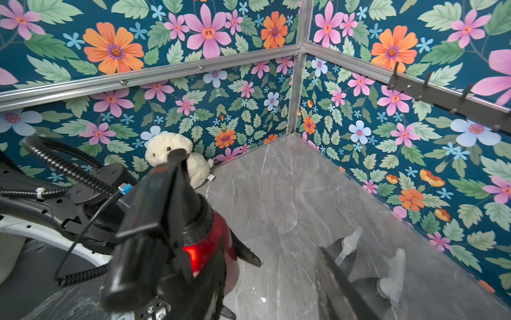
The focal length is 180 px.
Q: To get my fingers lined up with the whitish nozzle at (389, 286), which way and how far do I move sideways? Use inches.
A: 9.5 inches to the right.
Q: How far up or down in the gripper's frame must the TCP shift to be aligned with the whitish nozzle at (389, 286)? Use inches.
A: 10.9 inches down.
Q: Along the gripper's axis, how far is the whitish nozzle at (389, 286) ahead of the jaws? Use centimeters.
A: ~14.5 centimeters.
